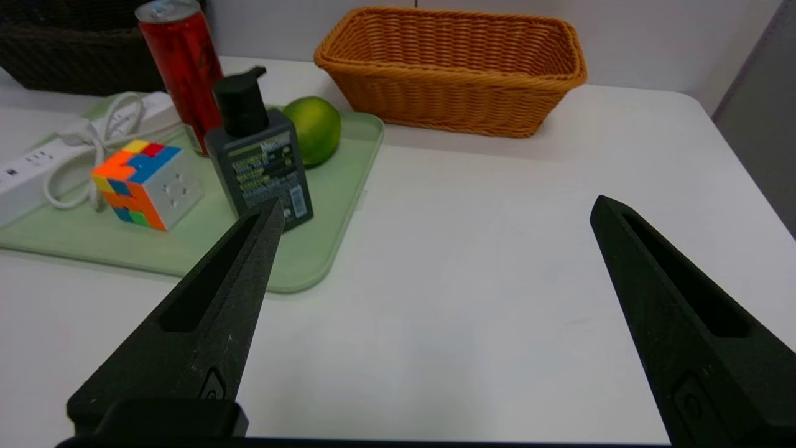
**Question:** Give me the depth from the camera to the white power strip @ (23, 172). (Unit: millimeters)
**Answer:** 377 millimeters

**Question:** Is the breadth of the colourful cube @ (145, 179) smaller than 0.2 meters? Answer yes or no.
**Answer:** Yes

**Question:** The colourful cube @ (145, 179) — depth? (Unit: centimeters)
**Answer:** 33.0 centimeters

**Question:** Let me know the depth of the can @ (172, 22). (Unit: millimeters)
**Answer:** 342 millimeters

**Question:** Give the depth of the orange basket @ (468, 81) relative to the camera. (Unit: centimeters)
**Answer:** 40.3 centimeters

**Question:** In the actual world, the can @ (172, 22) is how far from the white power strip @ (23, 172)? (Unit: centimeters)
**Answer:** 20.6 centimeters

